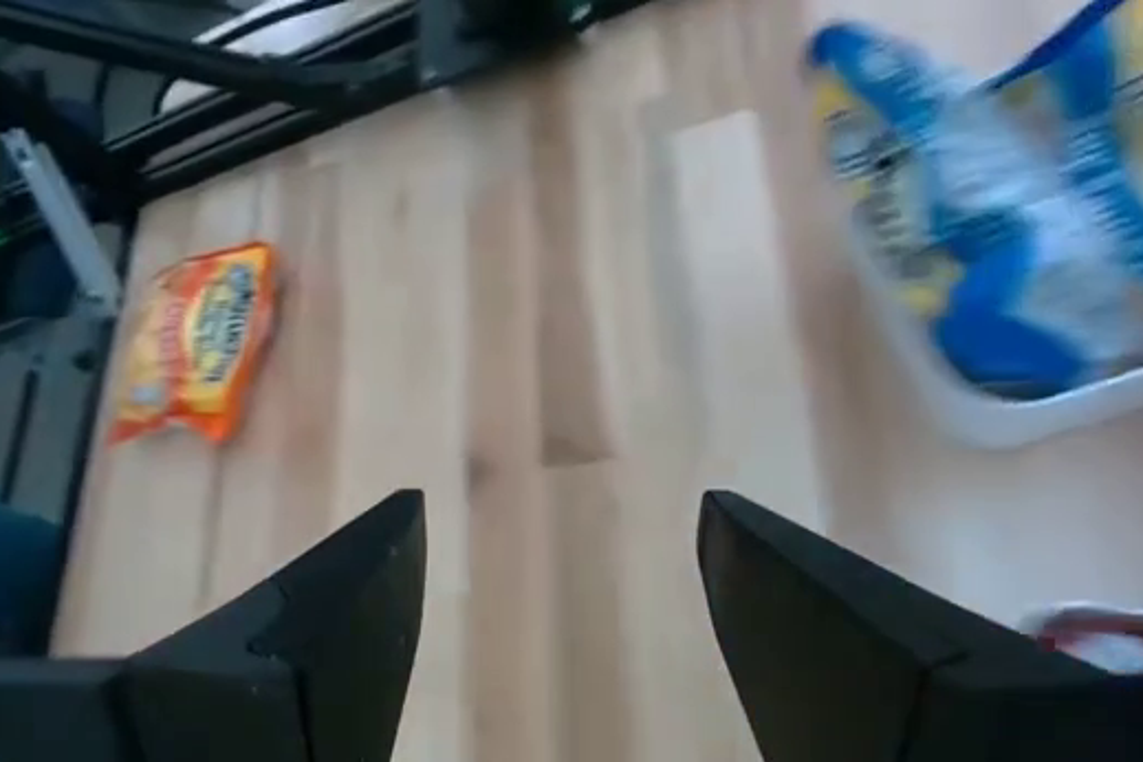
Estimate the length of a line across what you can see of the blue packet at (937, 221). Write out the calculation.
Actual size: about 6.1 cm
Opposite edges: (878, 259), (1046, 152)
Size in the image = sqrt((1046 - 878)^2 + (259 - 152)^2) = 199 px
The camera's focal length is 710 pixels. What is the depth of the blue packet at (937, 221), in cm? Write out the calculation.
Depth = focal length * actual size / size in the image = 710 * 6.1 / 199 = 21.8 cm
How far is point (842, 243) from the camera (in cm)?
33.6
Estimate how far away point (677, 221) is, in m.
0.38
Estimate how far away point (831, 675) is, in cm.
7.1
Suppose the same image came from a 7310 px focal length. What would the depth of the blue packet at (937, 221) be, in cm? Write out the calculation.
Depth = focal length * actual size / size in the image = 7310 * 6.1 / 199 = 224.1 cm
